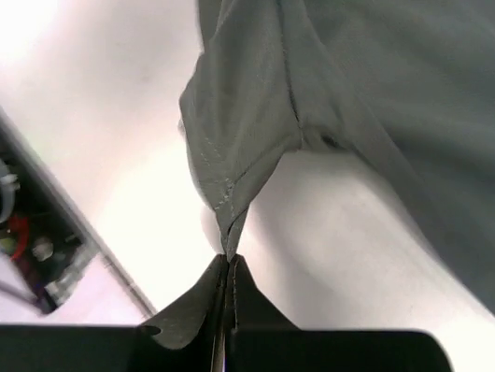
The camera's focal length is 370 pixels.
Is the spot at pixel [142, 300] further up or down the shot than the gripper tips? Down
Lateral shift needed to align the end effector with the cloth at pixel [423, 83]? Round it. Right by 9 cm
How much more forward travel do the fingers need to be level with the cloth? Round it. 9 cm
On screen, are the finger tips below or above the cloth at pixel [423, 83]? Below
